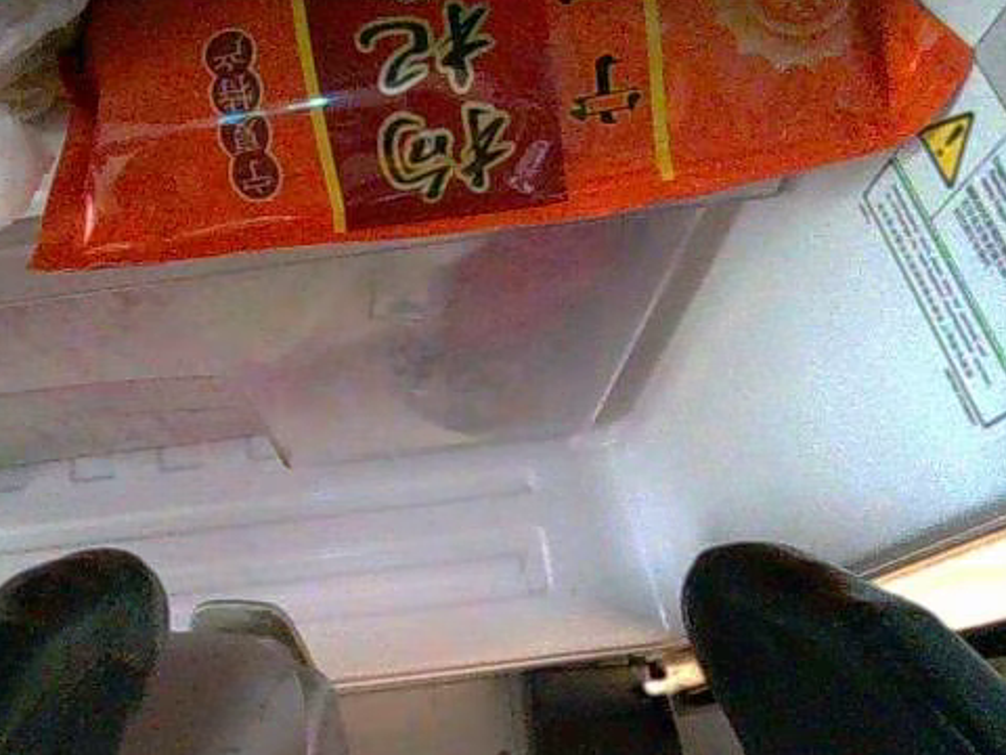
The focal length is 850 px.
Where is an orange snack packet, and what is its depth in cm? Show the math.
Pixel: (416, 95)
Endpoints: (72, 130), (923, 130)
Size in the image = 923 − 72 = 851 px
Physical size ≈ 19.6 cm
Depth = focal length × physical size ÷ size in the image = 850 × 19.6 ÷ 851 = 19.6 cm
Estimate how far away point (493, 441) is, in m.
0.478
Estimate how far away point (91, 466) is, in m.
0.494
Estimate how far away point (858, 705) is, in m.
0.071
